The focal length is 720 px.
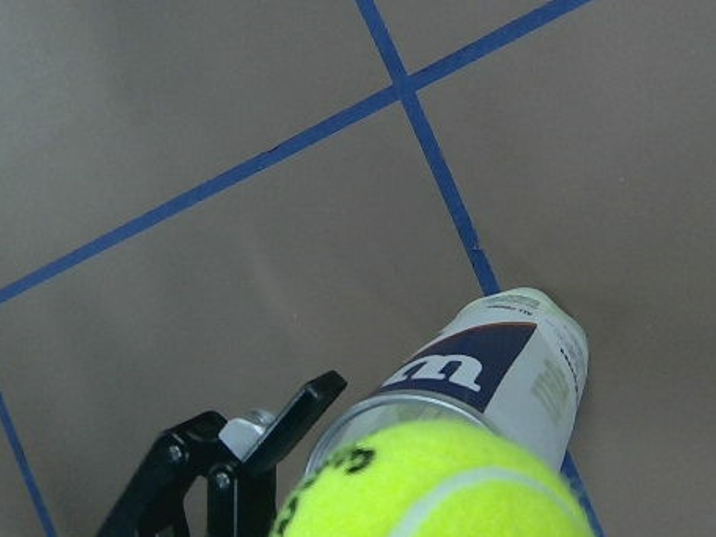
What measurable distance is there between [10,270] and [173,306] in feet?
0.47

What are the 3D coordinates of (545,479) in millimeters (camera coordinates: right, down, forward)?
(32, 36, 127)

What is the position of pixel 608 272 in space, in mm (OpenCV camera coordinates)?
(135, 2, 389)

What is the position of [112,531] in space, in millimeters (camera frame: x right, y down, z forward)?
(-79, 85, 241)

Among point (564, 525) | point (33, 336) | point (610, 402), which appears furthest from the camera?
point (33, 336)

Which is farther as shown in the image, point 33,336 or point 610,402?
point 33,336

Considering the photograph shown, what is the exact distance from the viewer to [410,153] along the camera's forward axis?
41.7 cm

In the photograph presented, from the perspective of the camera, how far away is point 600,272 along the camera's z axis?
15.36 inches

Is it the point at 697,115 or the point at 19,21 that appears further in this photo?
the point at 19,21

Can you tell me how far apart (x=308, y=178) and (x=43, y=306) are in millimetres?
235

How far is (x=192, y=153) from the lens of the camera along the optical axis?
18.50 inches

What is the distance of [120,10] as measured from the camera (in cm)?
47.2

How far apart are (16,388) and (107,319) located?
107 mm

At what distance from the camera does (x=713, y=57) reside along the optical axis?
0.35 metres

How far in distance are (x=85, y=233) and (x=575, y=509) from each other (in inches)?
17.76

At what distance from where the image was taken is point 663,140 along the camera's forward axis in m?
0.37

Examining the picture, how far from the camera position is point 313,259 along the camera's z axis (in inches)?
17.77

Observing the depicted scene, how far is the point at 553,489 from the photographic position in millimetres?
126

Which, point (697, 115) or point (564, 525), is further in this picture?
point (697, 115)

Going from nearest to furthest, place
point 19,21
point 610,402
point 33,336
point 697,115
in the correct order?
1. point 697,115
2. point 610,402
3. point 19,21
4. point 33,336

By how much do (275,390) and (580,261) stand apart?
210 millimetres

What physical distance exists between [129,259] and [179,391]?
0.10m

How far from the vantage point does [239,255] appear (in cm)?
47.0
